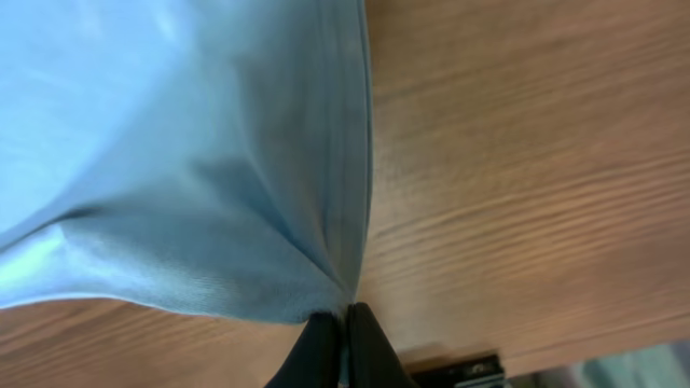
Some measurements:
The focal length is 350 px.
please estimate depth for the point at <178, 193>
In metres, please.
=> 0.202 metres
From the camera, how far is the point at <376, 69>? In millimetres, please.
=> 175 millimetres
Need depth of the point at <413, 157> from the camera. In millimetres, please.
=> 207 millimetres
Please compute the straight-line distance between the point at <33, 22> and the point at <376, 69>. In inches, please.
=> 6.1 inches
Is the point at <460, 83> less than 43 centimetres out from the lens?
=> Yep
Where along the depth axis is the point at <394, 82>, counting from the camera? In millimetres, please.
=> 179 millimetres
